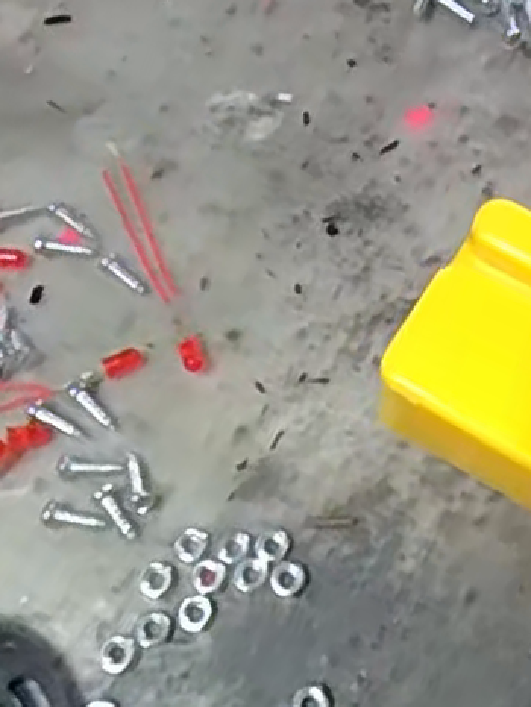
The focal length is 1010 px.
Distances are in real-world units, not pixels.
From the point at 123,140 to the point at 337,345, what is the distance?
0.08 meters

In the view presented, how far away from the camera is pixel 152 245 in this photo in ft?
0.83

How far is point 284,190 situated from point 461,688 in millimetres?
125

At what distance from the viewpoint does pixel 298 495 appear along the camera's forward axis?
0.22 meters

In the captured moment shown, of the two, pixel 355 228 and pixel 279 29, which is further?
pixel 279 29

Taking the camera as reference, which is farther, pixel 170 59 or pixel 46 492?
pixel 170 59

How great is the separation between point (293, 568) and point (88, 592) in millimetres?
42

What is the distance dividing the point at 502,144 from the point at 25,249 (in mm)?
124

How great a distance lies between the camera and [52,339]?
24.5 cm

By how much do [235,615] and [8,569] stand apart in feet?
0.16

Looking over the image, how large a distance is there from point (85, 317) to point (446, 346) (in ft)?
0.34

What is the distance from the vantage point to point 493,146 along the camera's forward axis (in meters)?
0.26

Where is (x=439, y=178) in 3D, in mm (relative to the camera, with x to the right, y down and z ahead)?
(44, -45, 253)

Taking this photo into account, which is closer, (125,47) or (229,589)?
(229,589)

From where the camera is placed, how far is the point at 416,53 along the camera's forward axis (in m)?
0.27

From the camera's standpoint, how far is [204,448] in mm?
229

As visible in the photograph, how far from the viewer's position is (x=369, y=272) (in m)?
0.24

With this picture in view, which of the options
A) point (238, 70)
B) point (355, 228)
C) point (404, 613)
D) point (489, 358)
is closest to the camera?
point (489, 358)

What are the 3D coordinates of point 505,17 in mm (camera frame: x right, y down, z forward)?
(67, -94, 271)

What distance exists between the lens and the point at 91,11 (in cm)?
29.2

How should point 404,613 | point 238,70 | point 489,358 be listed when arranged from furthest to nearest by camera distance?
point 238,70, point 404,613, point 489,358

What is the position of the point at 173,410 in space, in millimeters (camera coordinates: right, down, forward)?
(-20, 13, 234)

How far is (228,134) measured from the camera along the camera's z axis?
266mm
